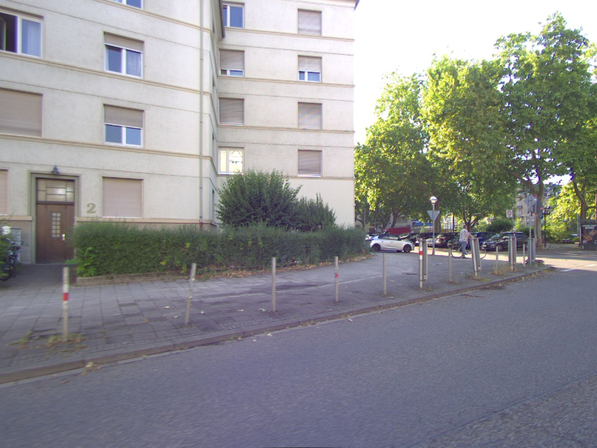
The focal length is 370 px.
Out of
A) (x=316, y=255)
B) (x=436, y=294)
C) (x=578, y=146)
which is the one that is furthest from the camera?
(x=578, y=146)

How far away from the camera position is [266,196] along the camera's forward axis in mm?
14467

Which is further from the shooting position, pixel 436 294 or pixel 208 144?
pixel 208 144

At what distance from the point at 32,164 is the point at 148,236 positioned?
26.9 feet

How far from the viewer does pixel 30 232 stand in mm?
14578

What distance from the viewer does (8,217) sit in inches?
558

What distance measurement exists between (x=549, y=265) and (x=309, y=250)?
940 cm

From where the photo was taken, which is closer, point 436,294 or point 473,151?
point 436,294

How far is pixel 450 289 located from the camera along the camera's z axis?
895cm

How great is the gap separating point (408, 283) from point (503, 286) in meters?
2.52

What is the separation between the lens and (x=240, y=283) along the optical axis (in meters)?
9.48

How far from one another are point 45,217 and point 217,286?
10533 millimetres

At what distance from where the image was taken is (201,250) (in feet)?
36.3

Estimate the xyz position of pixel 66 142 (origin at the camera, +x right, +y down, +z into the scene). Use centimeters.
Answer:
(-943, -321, 1516)

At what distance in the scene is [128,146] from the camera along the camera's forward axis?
1622cm

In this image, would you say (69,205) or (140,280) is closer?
(140,280)

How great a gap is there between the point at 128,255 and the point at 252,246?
390 centimetres

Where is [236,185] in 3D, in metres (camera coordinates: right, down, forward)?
(-2.48, -1.47, 14.80)

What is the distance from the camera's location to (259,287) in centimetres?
908

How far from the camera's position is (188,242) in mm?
10798

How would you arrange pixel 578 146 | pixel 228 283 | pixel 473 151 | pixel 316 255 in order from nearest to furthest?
pixel 228 283 → pixel 316 255 → pixel 473 151 → pixel 578 146

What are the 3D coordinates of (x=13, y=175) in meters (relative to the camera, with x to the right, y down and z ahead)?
(-10.95, -1.78, 14.32)

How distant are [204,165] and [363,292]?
12290 millimetres
